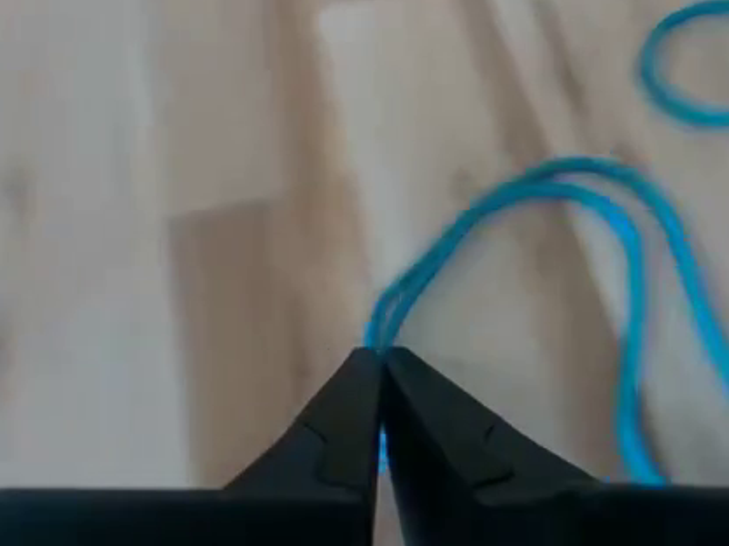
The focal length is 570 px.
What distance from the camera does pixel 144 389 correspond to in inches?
4.42

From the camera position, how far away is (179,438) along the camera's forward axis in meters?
0.109

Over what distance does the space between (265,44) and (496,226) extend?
7.3 cm

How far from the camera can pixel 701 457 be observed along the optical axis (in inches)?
4.22

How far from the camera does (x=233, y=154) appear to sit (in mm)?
130

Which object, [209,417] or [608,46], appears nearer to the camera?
[209,417]

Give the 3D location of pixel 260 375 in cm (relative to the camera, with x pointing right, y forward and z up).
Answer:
(-2.1, 11.3, -2.1)

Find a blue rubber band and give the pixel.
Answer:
(633, 266)

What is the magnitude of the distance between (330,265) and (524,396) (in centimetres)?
4.7

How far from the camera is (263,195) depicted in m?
0.126

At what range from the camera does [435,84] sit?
0.135 metres

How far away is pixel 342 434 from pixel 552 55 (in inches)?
4.30

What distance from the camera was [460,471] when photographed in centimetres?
6.2

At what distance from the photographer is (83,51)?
141 mm

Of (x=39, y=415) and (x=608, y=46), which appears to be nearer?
(x=39, y=415)

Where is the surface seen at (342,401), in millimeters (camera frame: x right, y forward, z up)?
(-3, 80, -18)

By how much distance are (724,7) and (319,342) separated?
0.412ft
